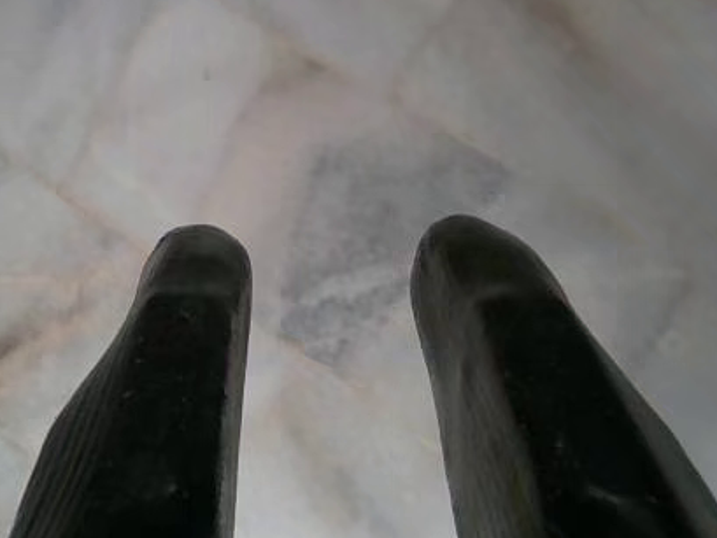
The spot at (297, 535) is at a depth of 65.5 cm.
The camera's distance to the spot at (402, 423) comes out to 65.2 cm.
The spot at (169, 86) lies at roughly 71.2 cm from the camera.
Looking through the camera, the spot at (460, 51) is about 67.2 cm away.
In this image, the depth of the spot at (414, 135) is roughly 67.1 cm.
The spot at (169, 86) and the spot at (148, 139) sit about 5.9 cm from each other.
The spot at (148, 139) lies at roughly 71.0 cm from the camera.
